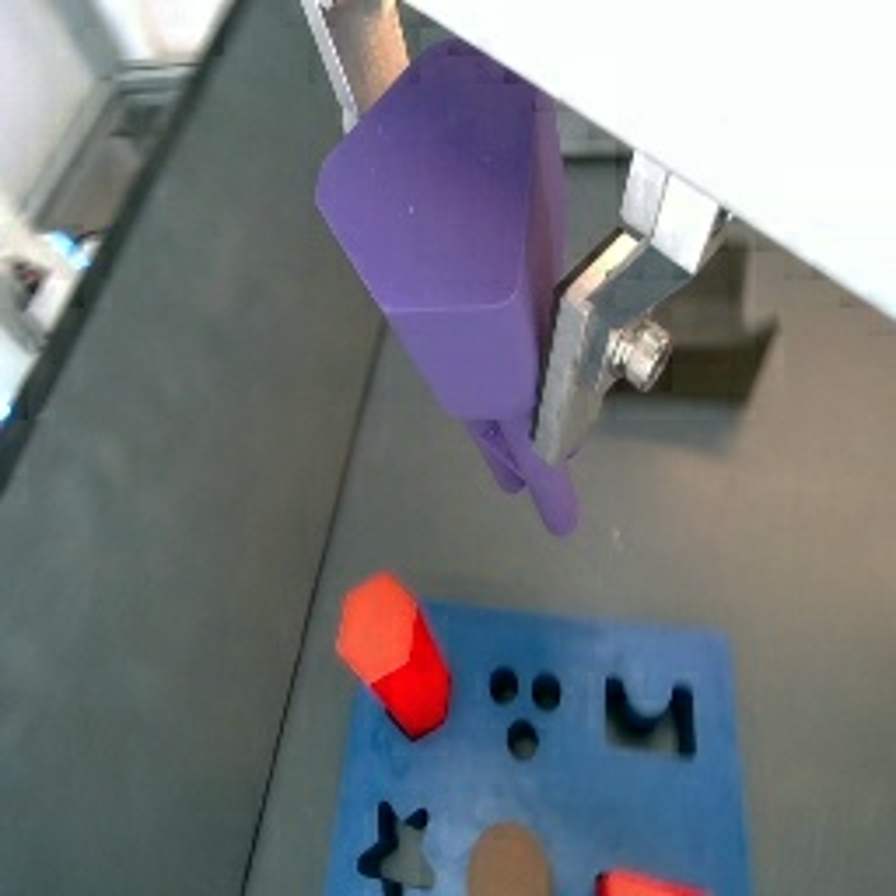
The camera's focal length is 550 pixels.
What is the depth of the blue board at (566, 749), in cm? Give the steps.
True size ≈ 22.9 cm
Edges: (348, 749), (736, 749)
Size in the image = 736 − 348 = 388 px
Distance = focal length × true size / size in the image = 550 × 22.9 / 388 = 32.5 cm
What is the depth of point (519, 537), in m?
0.434
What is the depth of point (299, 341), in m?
0.474
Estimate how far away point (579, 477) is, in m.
0.444
